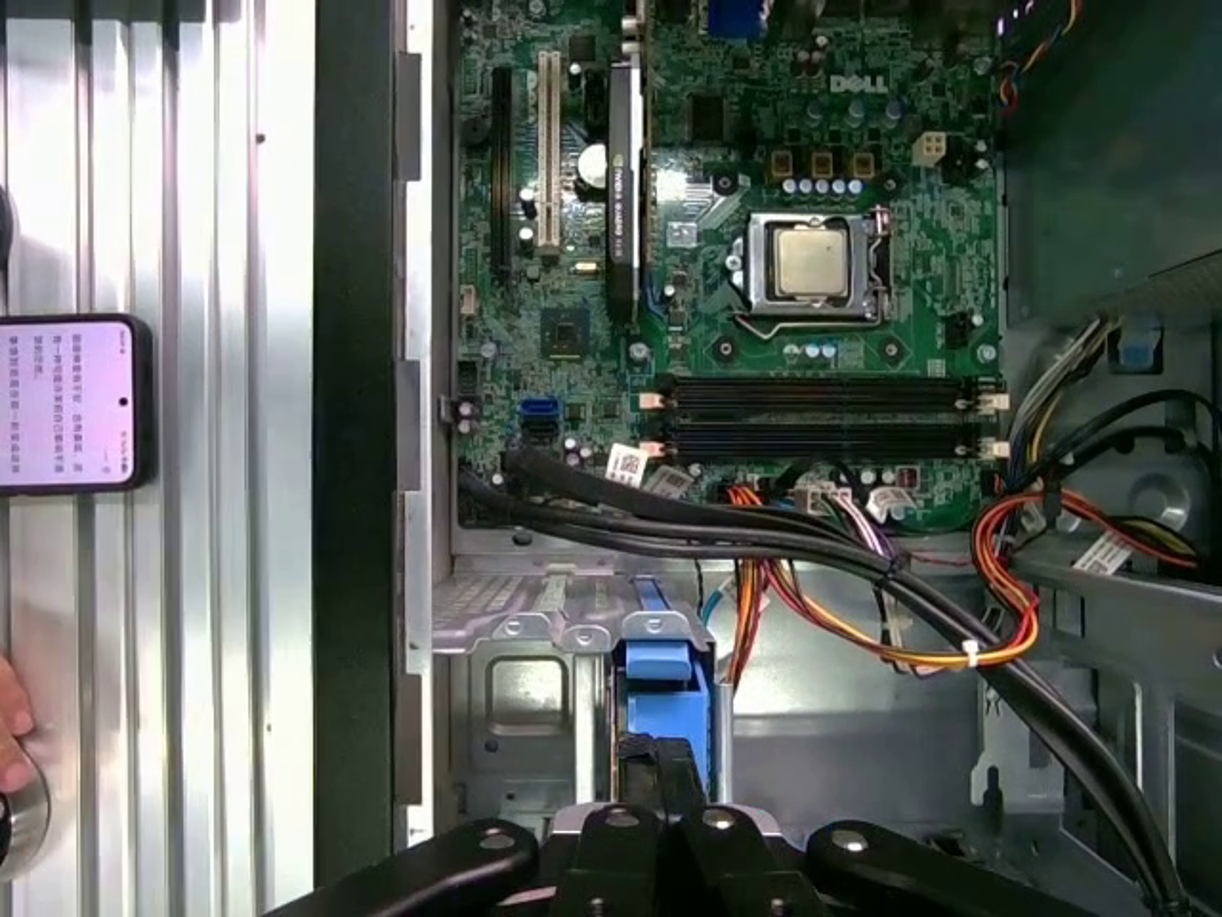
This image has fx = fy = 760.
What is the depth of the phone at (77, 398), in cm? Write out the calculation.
True span ≈ 7.8 cm
Opposite edges: (77, 316), (77, 491)
Span in pixels = 491 - 316 = 175 px
Depth = focal length × true span / span in pixels = 760 × 7.8 / 175 = 33.9 cm
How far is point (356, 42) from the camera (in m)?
0.18
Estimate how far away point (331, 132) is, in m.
0.18
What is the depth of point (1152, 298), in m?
0.29
